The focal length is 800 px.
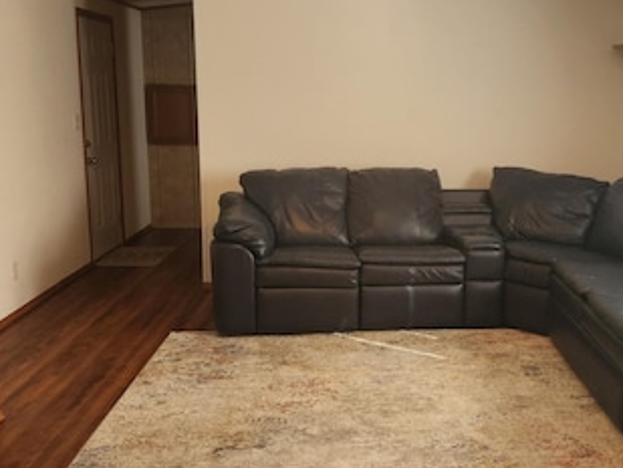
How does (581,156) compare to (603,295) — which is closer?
(603,295)

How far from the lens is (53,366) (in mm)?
4505

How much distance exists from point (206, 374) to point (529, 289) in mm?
2005

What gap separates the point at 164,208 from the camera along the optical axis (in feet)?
29.1

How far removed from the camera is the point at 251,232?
487 cm

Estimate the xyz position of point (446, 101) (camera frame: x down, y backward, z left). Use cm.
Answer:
(-98, -592, -101)

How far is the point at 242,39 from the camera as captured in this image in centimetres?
588

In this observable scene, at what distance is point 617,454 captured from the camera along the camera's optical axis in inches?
123

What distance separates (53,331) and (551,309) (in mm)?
3039

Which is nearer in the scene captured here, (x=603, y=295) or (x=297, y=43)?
(x=603, y=295)

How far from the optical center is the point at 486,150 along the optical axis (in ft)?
19.5

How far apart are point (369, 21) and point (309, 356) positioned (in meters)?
2.63

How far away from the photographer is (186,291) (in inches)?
239

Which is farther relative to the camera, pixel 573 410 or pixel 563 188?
pixel 563 188

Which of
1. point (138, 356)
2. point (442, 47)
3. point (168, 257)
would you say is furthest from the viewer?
point (168, 257)

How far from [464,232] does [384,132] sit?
110cm

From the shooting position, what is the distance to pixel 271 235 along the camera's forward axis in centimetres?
513

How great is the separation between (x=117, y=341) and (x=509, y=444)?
2.56 meters

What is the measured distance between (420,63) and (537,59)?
2.90 feet

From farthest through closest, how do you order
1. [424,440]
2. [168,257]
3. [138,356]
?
[168,257] → [138,356] → [424,440]

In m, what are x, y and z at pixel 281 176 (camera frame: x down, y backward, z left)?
(-0.39, -5.54, 0.19)

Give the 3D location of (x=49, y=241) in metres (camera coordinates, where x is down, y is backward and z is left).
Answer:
(0.05, -6.02, 1.85)

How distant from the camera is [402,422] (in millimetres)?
3550
